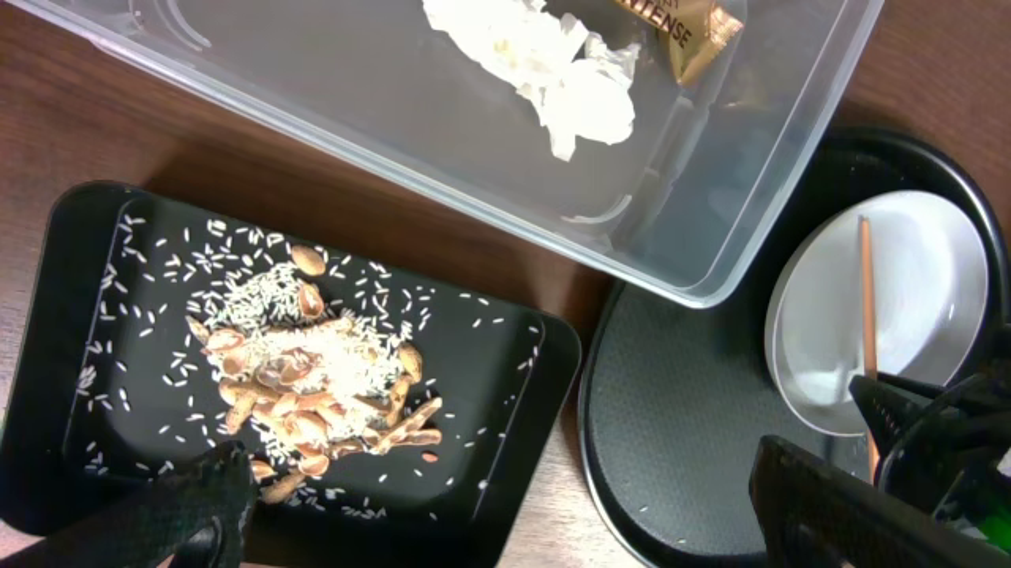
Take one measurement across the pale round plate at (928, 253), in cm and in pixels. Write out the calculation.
Physical size ≈ 18.7 cm
Edges: (771, 371), (982, 244)
Size in the image = √((982 - 771)² + (371 - 244)²) = 246 px
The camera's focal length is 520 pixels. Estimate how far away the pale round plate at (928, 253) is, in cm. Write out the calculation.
Depth = focal length · physical size / size in the image = 520 · 18.7 / 246 = 39.5 cm
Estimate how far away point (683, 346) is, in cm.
36.3
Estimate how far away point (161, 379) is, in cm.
28.9
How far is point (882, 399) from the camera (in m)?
0.345
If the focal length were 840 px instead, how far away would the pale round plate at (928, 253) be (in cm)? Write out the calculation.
Depth = focal length · physical size / size in the image = 840 · 18.7 / 246 = 63.9 cm
